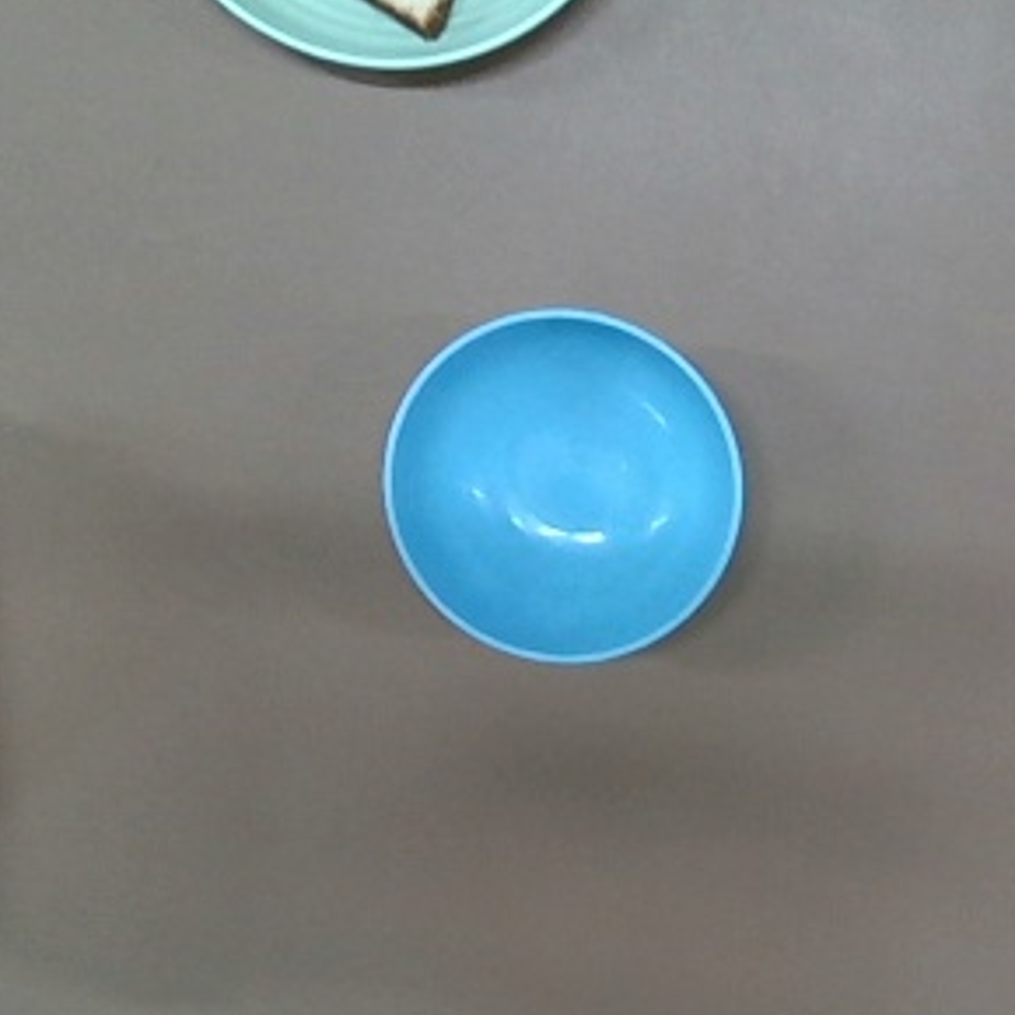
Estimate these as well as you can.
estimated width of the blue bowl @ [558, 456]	5.3 inches
